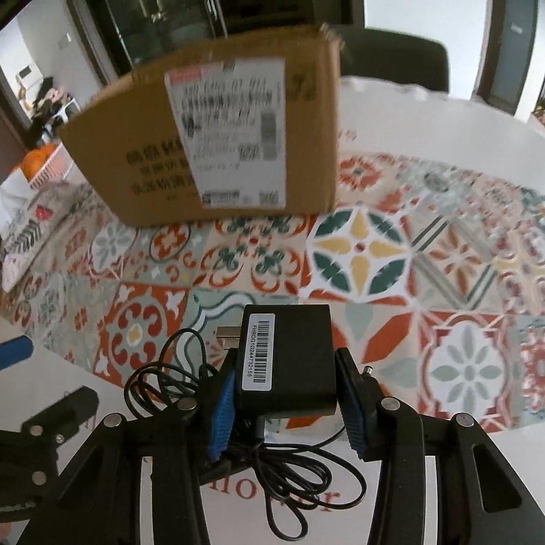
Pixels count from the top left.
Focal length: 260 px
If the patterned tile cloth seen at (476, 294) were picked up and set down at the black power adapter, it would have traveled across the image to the left.
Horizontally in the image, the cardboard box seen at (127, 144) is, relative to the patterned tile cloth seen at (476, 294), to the left.
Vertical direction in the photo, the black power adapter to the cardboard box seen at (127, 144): up.
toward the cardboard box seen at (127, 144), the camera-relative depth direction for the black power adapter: farther
